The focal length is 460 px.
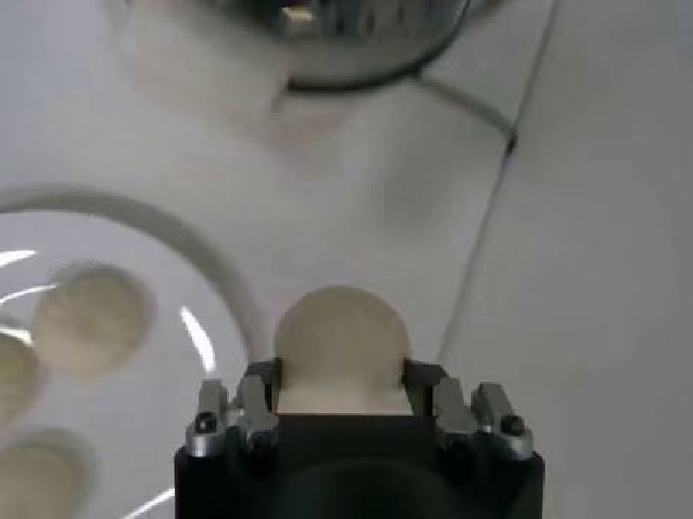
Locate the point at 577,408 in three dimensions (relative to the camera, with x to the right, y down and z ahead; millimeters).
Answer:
(281, 181, 575)

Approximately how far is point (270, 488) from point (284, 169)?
39.9cm

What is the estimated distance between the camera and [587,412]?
0.582 meters

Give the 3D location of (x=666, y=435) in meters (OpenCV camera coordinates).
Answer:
(0.423, 0.233, 0.630)

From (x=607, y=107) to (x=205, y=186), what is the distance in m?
0.469

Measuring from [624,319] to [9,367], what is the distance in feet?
2.268

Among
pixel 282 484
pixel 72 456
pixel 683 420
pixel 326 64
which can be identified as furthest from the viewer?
pixel 683 420

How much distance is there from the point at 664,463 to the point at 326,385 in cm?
63.7

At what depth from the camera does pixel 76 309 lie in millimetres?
414

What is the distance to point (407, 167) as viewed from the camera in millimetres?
548

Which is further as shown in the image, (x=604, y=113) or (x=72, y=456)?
(x=604, y=113)

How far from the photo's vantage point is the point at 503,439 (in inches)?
5.90

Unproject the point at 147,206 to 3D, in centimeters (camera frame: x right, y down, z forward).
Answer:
(-19.4, -5.1, 43.9)

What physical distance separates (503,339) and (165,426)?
0.376 m

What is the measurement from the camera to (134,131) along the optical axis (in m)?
0.431

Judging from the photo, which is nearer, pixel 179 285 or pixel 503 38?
pixel 179 285

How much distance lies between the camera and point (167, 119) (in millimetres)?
442

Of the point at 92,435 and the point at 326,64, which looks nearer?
the point at 326,64

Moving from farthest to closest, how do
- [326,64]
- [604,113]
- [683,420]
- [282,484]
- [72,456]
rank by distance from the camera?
1. [683,420]
2. [604,113]
3. [72,456]
4. [326,64]
5. [282,484]

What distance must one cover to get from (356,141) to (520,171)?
202 mm

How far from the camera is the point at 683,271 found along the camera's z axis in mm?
636

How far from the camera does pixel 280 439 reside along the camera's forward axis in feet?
0.490

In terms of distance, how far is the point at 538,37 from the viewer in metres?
0.621
